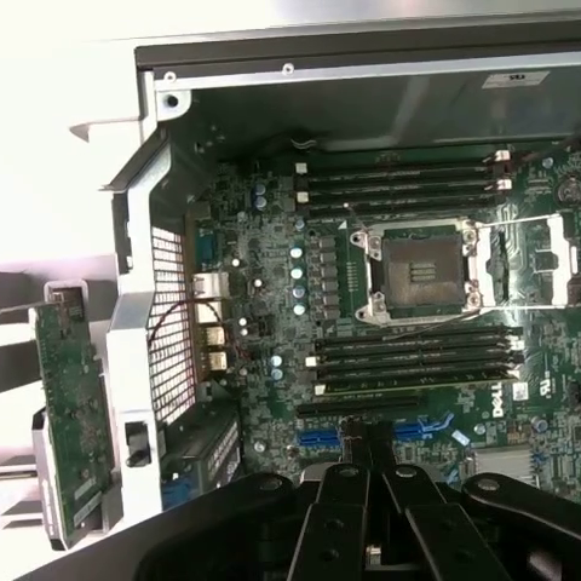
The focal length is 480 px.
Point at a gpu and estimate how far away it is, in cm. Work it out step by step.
Position in the image: (70, 413)
Endpoints: (62, 291), (90, 529)
Apparent size = √((90 − 62)² + (529 − 291)²) = 240 px
Actual size ≈ 16.2 cm
Distance = focal length × actual size / apparent size = 480 × 16.2 / 240 = 32.4 cm
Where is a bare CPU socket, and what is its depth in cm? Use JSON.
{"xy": [423, 272], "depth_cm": 34.9}
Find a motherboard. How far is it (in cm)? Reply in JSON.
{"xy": [535, 400], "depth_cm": 35.5}
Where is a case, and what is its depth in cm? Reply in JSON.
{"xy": [441, 91], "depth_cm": 25.1}
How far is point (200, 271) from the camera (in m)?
0.333
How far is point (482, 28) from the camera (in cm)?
19.9
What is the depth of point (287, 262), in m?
0.349
